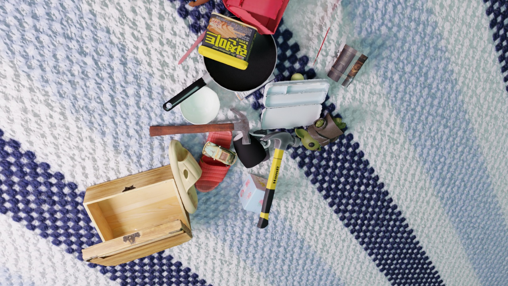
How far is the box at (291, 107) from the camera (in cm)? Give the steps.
Opposite edges: (262, 100), (324, 100)
Physical span: about 19.8 cm
Span in the image = 324 - 262 = 62 px
Focal length: about 360 px
Distance = focal length * physical span / span in the image = 360 * 19.8 / 62 = 115.0 cm
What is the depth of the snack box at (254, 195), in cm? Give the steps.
Opposite edges: (255, 175), (247, 210)
Physical span: about 12.7 cm
Span in the image = sqrt((255 - 247)^2 + (210 - 175)^2) = 36 px
Distance = focal length * physical span / span in the image = 360 * 12.7 / 36 = 127.0 cm
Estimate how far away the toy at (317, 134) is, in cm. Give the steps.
Opposite edges: (302, 143), (345, 122)
Physical span: about 15.8 cm
Span in the image = sqrt((345 - 302)^2 + (143 - 122)^2) = 48 px
Distance = focal length * physical span / span in the image = 360 * 15.8 / 48 = 118.5 cm
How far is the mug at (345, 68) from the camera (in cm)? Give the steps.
Opposite edges: (357, 50), (337, 82)
Physical span: about 11.7 cm
Span in the image = sqrt((357 - 337)^2 + (82 - 50)^2) = 38 px
Distance = focal length * physical span / span in the image = 360 * 11.7 / 38 = 110.8 cm
